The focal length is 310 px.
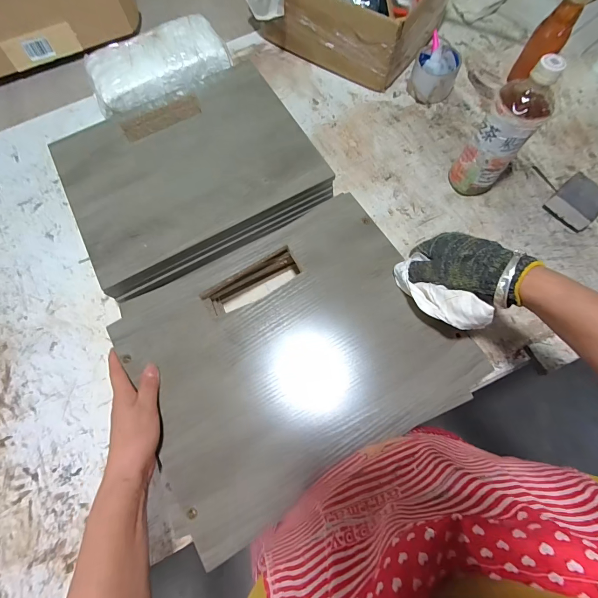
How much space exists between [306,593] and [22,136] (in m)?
0.879

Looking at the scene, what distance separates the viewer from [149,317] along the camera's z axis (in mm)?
419

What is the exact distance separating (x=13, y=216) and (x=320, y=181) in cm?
56.4

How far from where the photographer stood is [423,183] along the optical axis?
565 mm

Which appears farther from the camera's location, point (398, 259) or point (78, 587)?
point (398, 259)

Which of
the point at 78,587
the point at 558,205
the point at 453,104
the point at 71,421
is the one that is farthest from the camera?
the point at 453,104

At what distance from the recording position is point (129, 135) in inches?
21.31

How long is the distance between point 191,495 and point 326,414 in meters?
0.170

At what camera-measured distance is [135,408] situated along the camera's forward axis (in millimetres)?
335

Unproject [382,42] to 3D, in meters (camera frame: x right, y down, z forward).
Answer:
(0.149, -0.458, 0.557)

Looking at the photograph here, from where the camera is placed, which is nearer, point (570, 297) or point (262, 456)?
point (570, 297)

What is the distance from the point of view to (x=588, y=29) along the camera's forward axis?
70.2 centimetres

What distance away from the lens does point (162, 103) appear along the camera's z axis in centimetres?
55.2

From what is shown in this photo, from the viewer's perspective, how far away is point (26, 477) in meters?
0.433

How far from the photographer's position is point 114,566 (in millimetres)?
272

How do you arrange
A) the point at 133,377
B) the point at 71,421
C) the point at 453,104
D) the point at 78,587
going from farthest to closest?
the point at 453,104 → the point at 71,421 → the point at 133,377 → the point at 78,587

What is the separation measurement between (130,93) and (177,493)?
613 mm

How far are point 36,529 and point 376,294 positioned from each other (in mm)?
543

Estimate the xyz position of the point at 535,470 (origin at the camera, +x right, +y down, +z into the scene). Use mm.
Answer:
(162, 118, 214)

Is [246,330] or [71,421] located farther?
[71,421]

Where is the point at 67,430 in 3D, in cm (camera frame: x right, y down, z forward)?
(-33.2, 18.8, 44.8)

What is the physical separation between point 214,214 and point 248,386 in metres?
0.259

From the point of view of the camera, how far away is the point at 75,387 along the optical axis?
468 millimetres
